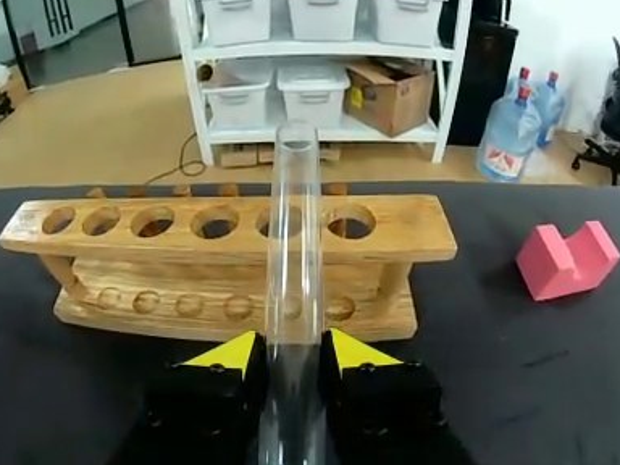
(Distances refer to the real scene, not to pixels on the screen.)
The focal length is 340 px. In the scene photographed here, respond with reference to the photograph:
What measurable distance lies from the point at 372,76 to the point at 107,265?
1.290 meters

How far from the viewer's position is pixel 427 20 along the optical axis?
1076 millimetres

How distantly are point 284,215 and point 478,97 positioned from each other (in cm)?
173.9

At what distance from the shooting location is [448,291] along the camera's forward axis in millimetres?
220

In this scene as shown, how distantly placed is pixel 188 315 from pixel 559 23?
2361 mm

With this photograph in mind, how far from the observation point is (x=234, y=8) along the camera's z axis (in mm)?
1055

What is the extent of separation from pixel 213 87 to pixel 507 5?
1.539 metres

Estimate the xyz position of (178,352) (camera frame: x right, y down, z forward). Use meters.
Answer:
(-0.079, 0.074, 0.188)

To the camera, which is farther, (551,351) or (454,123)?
(454,123)

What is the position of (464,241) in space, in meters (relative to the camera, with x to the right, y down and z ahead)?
(0.122, 0.008, 0.252)

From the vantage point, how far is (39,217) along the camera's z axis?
0.487 ft

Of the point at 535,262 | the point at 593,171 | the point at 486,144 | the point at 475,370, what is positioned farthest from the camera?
the point at 593,171

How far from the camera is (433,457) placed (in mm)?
57

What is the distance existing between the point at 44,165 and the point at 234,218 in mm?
2323

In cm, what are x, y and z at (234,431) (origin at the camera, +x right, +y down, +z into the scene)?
(-1.6, 4.5, 6.6)

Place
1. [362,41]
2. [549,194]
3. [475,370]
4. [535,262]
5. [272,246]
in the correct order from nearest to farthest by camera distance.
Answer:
[272,246] < [475,370] < [535,262] < [549,194] < [362,41]

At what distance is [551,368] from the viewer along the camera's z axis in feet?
0.563

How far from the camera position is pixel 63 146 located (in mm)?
1833

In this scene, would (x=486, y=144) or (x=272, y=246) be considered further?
(x=486, y=144)

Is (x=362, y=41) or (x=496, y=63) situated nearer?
(x=362, y=41)

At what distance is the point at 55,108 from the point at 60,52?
0.984 meters

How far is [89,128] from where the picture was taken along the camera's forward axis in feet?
6.483

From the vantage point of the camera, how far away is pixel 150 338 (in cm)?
19.3
